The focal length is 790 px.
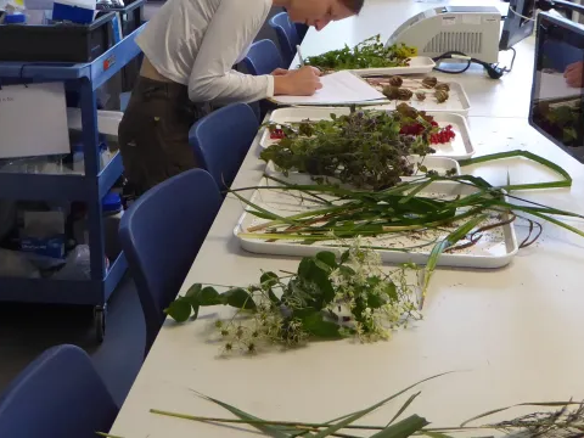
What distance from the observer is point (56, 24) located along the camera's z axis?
96.5 inches

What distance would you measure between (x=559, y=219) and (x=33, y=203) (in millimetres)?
1876

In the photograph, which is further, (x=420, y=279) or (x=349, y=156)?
(x=349, y=156)

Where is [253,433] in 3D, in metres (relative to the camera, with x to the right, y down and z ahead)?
(-0.05, 0.27, 1.01)

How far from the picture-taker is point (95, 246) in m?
2.68

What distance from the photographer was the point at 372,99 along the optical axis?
2370 mm

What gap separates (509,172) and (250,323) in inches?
38.7

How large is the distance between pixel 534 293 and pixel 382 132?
0.55 metres

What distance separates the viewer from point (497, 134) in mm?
2262

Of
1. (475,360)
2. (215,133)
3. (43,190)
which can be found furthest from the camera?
(43,190)

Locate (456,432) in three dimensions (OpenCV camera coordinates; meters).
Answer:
(0.21, 0.27, 1.02)

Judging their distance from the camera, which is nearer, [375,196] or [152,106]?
[375,196]

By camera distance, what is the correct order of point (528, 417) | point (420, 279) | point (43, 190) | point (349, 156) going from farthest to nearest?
point (43, 190) > point (349, 156) > point (420, 279) > point (528, 417)

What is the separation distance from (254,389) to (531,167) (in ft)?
3.85

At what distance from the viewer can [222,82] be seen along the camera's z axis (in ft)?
7.45

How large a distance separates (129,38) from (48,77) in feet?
1.67

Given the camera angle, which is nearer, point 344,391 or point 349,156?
point 344,391

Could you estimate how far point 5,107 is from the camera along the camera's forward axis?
253 centimetres

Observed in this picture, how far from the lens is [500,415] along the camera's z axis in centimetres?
105

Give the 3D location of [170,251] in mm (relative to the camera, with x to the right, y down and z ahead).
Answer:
(-246, 65, 1612)

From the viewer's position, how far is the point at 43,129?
2.56m

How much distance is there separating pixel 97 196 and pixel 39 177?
197mm

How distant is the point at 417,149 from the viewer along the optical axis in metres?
1.88
